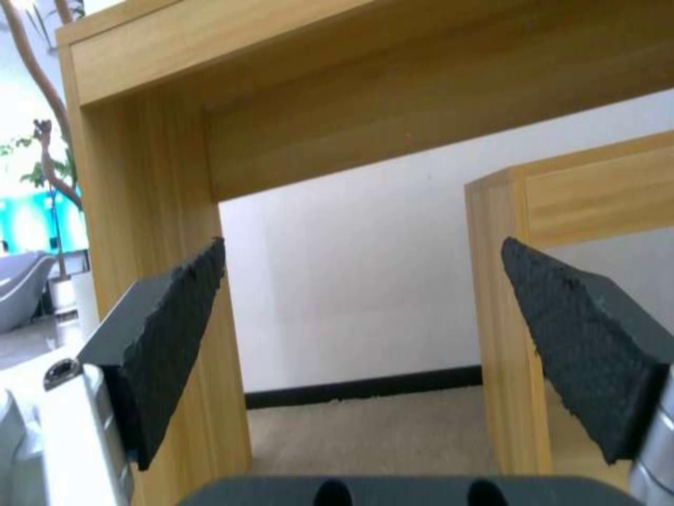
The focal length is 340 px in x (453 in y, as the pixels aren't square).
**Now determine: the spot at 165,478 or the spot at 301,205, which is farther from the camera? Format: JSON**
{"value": "spot at 301,205"}

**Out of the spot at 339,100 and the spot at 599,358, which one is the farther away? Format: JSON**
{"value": "spot at 339,100"}

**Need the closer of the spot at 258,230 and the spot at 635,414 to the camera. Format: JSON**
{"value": "spot at 635,414"}

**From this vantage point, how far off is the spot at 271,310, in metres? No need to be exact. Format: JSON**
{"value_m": 1.20}

